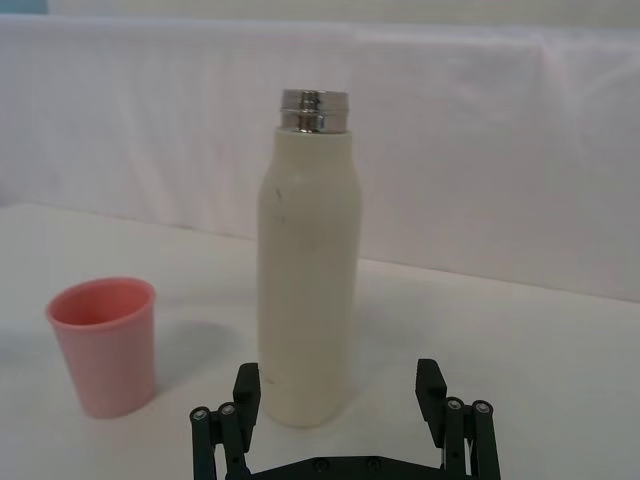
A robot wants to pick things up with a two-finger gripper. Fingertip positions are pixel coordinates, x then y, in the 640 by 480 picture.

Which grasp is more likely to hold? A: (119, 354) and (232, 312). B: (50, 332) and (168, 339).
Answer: B

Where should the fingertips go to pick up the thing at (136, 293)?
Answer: [[35, 354], [174, 320]]

